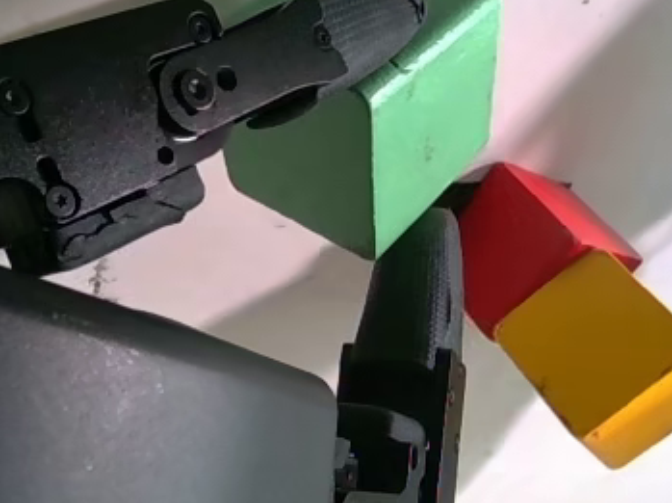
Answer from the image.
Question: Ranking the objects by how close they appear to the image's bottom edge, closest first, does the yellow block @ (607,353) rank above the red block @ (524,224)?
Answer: yes

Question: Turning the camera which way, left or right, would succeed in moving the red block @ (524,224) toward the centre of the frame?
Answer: right

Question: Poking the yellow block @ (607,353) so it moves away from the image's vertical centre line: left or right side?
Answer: left

